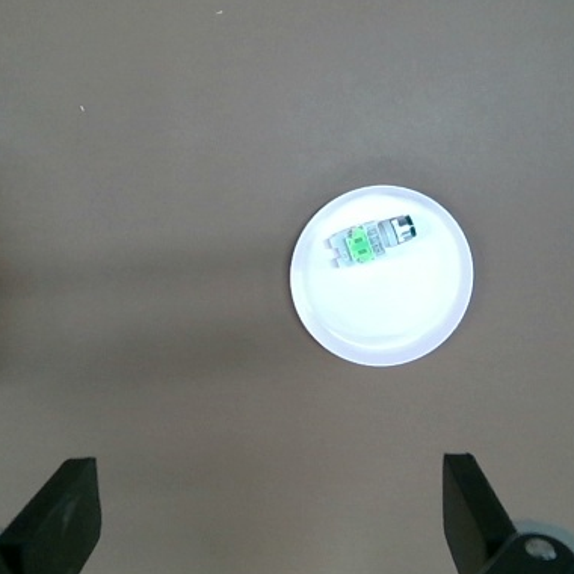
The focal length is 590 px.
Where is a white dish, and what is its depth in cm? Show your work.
Pixel: (382, 311)
Opposite edges: (290, 276), (472, 276)
Span in the image = 472 - 290 = 182 px
True span ≈ 18.5 cm
Distance from the camera = focal length · true span / span in the image = 590 · 18.5 / 182 = 60.0 cm
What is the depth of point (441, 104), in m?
0.588
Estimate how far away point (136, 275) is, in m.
0.608
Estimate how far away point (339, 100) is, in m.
0.587
